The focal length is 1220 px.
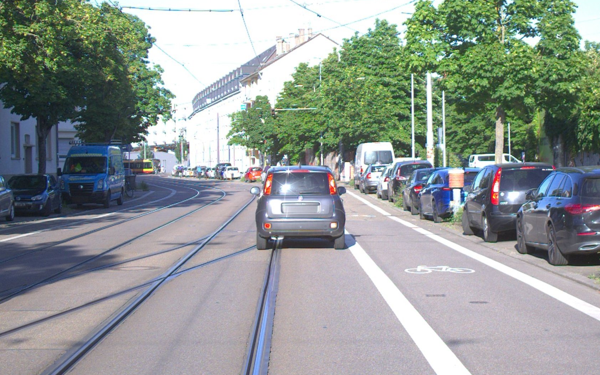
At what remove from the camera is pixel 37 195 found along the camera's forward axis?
4182 cm

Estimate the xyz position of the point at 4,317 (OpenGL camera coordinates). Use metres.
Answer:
(-3.04, -1.33, -12.61)

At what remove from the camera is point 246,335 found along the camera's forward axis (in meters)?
11.1

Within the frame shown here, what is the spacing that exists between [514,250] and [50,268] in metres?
7.97

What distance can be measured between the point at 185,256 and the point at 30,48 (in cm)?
1268

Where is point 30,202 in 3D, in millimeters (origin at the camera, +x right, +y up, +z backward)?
(-9146, -504, -41605)

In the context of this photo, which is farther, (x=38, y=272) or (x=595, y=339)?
(x=38, y=272)

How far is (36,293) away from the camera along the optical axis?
15.2 meters

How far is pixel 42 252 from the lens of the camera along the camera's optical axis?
22.5 m

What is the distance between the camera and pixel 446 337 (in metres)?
10.8

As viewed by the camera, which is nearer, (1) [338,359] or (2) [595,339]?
(1) [338,359]

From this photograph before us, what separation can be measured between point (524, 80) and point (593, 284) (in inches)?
498

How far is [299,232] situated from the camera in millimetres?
20968

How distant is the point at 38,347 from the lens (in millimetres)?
10478

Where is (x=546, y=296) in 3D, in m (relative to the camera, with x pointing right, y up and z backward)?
(2.85, -1.25, -14.07)

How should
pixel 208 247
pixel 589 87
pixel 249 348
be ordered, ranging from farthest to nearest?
pixel 589 87 → pixel 208 247 → pixel 249 348

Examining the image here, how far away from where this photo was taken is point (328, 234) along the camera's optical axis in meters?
21.1

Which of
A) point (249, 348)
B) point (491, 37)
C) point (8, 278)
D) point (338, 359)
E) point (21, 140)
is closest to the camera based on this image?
point (338, 359)

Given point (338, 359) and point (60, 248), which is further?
point (60, 248)

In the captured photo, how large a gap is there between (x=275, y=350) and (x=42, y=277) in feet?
25.2

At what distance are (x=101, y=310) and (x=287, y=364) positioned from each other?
427 cm

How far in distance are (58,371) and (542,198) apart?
39.0 ft

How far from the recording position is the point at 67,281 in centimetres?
1638
